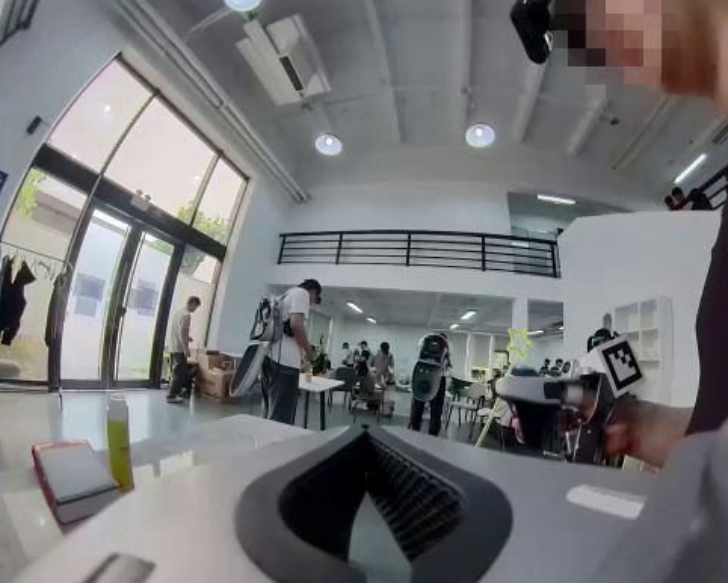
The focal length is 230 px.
In this image, the depth of pixel (x=441, y=142) is roughly 499 cm.
Given pixel (x=538, y=231) and pixel (x=263, y=286), the farther one from the lens is pixel (x=538, y=231).
The actual distance between pixel (x=526, y=192) and pixel (x=538, y=231) is close to 198 cm.
From the camera's viewpoint, the closer of pixel (x=299, y=169) and pixel (x=526, y=192) is pixel (x=526, y=192).
